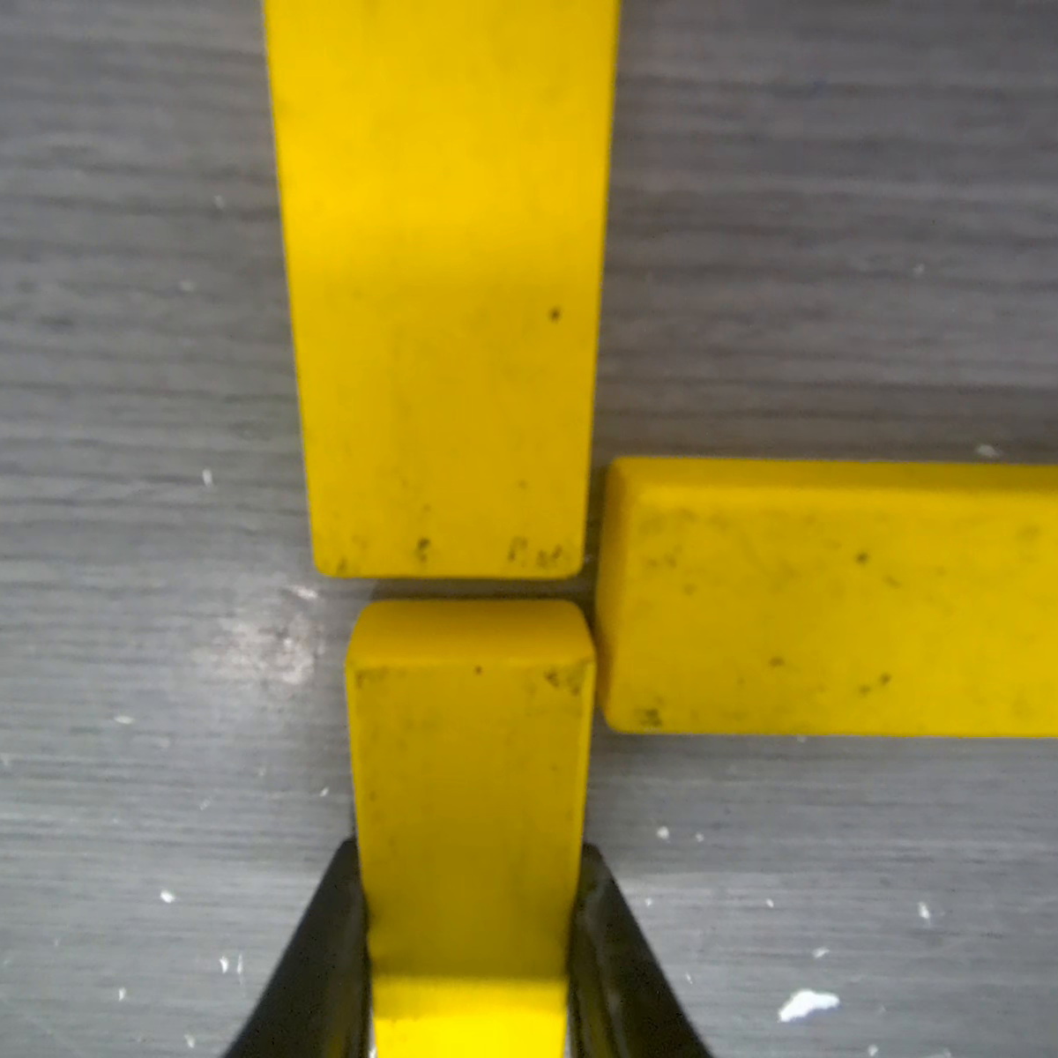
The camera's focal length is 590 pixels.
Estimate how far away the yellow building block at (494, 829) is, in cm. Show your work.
True size ≈ 2.9 cm
Opposite edges: (357, 829), (581, 829)
Size in the image = 581 − 357 = 224 px
Depth = focal length × true size / size in the image = 590 × 2.9 / 224 = 7.6 cm
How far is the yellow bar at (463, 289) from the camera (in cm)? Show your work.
True size ≈ 3.1 cm
Opposite edges: (290, 289), (599, 289)
Size in the image = 599 − 290 = 309 px
Depth = focal length × true size / size in the image = 590 × 3.1 / 309 = 5.9 cm
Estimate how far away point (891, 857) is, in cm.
9.6
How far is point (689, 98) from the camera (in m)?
0.060
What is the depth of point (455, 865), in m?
0.078
